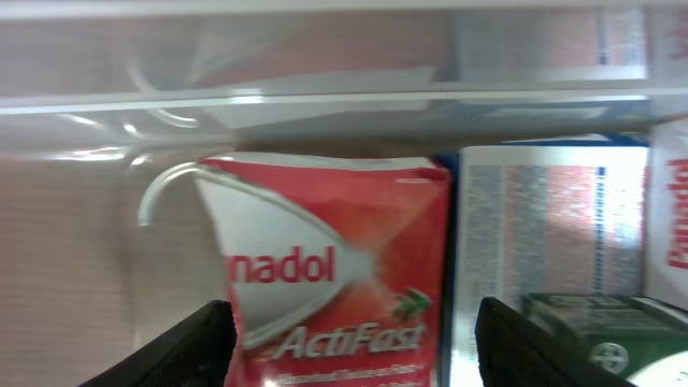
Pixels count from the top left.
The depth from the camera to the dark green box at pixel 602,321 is 8.5 cm.
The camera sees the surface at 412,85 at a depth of 12.8 cm.
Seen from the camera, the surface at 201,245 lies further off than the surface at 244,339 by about 3.8 cm.
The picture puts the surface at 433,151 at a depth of 12.8 cm.
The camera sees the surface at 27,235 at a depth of 13.0 cm.
